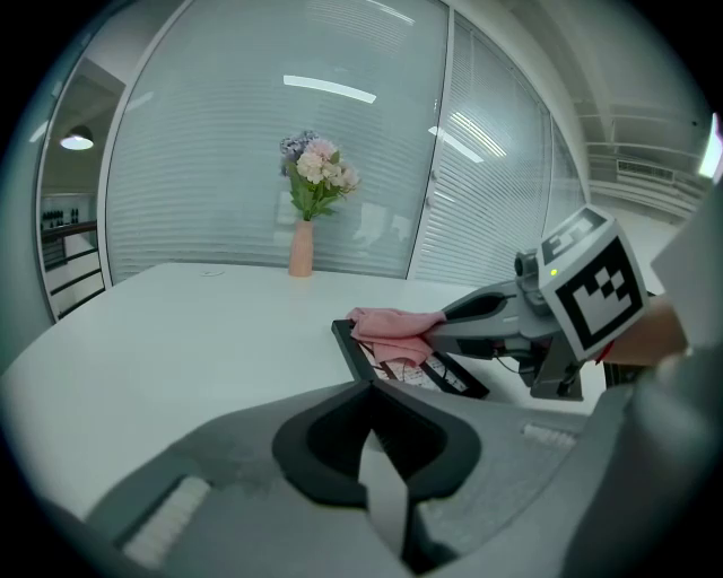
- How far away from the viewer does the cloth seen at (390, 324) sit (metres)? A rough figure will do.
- Close to 0.17 m.
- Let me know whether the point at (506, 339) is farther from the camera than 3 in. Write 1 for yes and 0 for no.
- 1
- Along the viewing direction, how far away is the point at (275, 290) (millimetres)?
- Around 289 mm.
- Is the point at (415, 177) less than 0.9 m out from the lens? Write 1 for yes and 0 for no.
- 1
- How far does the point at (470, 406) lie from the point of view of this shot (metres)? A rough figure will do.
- Close to 0.06 m.
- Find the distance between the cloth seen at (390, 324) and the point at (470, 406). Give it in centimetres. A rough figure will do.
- Around 12 cm, point to point.
